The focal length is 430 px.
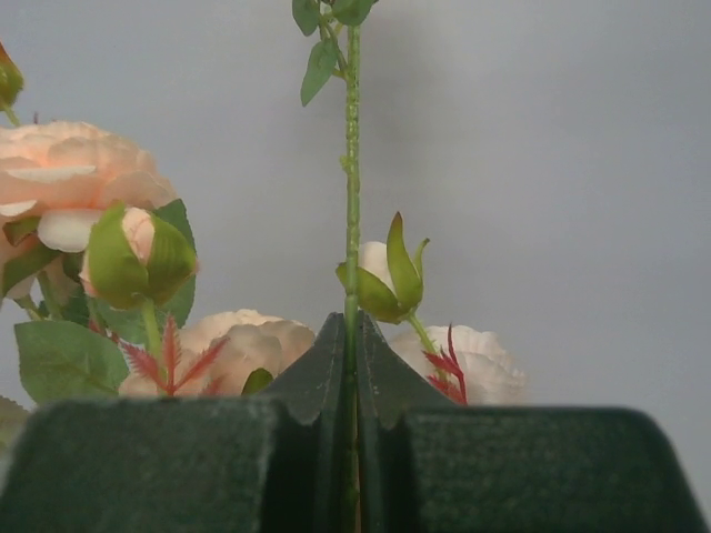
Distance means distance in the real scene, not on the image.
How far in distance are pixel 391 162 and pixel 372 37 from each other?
107mm

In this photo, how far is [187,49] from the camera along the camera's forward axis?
1.356 ft

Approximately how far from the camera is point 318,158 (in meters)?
0.400

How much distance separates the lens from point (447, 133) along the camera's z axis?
367 millimetres

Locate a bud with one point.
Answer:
(389, 283)

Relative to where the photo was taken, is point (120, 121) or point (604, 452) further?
point (120, 121)

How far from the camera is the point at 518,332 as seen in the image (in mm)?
380

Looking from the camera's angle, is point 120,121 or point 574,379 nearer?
point 574,379

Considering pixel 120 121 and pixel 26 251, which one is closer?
pixel 26 251

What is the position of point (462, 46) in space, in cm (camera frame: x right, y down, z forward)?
(8.7, -18.6, 35.3)

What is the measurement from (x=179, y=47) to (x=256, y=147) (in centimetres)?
12.3

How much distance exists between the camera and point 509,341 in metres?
0.383

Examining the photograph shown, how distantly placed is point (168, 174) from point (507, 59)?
33.6cm

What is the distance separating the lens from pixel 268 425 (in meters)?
0.036

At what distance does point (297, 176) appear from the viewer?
408 mm

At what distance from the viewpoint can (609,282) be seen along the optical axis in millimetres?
355

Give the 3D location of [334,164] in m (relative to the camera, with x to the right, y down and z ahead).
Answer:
(-0.020, -0.098, 0.397)

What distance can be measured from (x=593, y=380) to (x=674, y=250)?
0.408 feet
